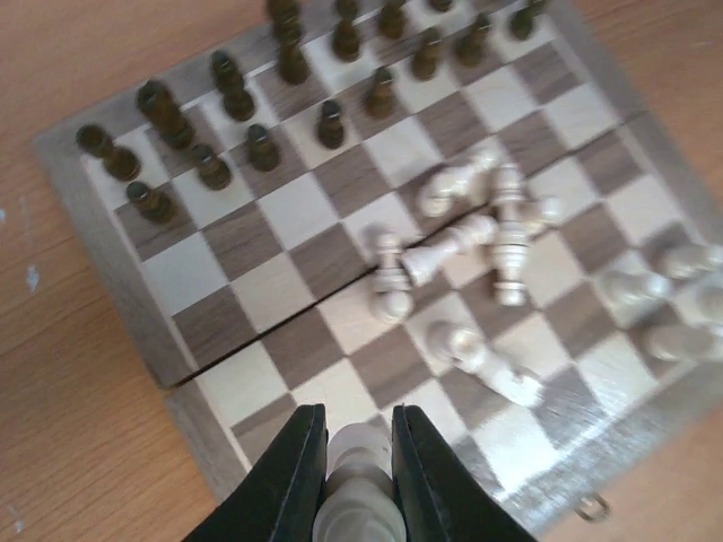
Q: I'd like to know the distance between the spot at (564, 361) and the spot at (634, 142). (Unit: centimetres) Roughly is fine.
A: roughly 12 centimetres
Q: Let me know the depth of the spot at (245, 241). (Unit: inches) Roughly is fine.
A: That's 8 inches.
